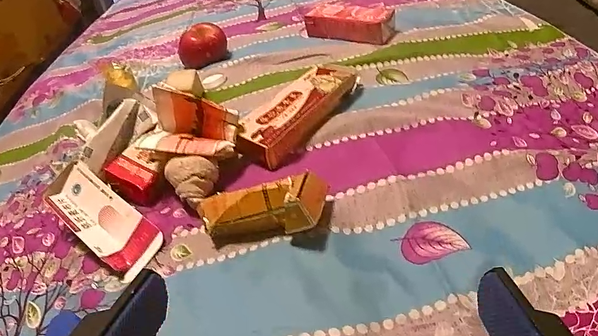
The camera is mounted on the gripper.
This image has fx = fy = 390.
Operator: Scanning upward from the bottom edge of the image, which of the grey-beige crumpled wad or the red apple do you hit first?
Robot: The grey-beige crumpled wad.
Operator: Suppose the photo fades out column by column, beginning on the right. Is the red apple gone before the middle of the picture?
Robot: No.
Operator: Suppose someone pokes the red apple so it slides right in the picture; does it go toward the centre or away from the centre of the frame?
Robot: Toward the centre.
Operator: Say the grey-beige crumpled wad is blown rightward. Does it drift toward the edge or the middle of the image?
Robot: The middle.
